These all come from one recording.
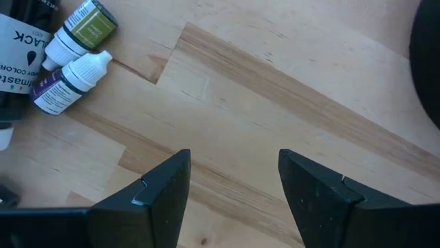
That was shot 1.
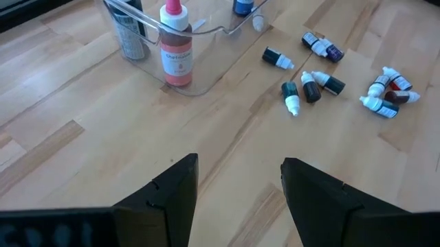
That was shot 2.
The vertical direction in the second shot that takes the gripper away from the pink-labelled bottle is down.
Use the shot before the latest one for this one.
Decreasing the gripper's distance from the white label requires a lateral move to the left.
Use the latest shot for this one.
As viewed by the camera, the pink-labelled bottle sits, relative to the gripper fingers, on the left.
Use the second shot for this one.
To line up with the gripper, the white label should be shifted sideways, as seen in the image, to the right.
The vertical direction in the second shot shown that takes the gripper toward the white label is up.
